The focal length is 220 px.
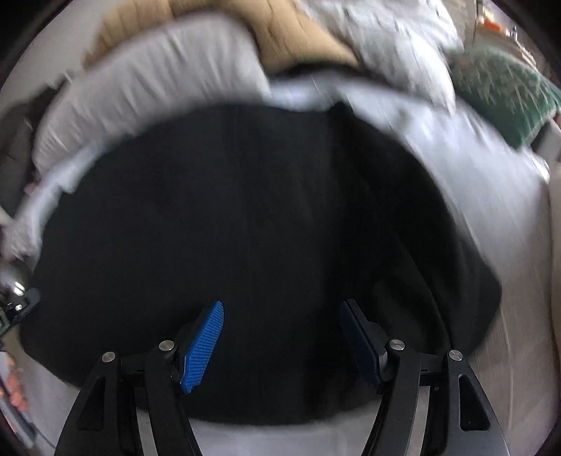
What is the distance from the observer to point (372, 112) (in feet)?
0.887

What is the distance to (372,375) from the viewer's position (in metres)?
0.067

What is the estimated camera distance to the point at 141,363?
0.065 metres

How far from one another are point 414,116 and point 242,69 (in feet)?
0.927

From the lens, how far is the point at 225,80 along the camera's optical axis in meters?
0.256

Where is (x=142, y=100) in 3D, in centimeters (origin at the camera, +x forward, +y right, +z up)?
(26.6, -25.1, 25.7)

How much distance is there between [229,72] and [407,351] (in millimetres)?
379

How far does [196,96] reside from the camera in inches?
10.70

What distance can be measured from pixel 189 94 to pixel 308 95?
0.211 meters

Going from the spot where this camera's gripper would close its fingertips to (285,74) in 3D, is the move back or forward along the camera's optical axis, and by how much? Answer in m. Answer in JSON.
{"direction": "forward", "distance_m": 0.226}

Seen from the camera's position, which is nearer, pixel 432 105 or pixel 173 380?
pixel 173 380

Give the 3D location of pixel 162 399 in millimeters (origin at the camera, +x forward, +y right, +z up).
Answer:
(46, -37, -48)

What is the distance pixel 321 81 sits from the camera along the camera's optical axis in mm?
346

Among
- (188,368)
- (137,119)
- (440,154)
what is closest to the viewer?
(188,368)

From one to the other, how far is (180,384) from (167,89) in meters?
0.401

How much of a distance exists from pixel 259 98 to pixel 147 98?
8.14 inches

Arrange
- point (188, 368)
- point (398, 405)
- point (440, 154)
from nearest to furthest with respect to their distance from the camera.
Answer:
point (398, 405) → point (188, 368) → point (440, 154)

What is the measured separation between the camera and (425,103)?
0.880ft

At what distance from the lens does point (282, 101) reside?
0.319 metres

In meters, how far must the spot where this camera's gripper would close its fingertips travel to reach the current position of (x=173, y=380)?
0.082

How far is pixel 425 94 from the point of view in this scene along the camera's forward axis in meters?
0.258

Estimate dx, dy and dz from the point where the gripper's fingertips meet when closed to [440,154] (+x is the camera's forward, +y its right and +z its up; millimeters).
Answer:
(75, 202, 150)

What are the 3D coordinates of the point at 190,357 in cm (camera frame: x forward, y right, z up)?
(7.2, -3.6, -4.5)

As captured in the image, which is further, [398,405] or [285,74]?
[285,74]

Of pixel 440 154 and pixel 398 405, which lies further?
pixel 440 154

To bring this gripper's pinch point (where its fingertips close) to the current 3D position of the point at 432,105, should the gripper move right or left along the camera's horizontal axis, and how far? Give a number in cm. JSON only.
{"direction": "right", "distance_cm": 27.7}
